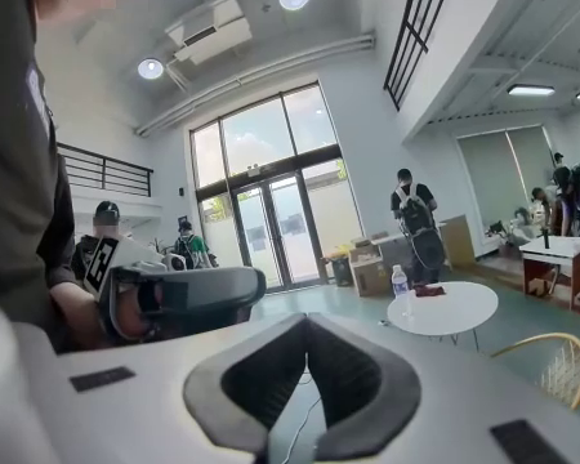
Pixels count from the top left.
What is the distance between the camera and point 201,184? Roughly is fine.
roughly 4.2 m

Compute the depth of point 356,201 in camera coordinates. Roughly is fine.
roughly 3.3 m

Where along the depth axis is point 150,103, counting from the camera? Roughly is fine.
roughly 4.0 m

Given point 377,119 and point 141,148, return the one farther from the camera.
point 141,148

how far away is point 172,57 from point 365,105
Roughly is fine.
roughly 4.1 m

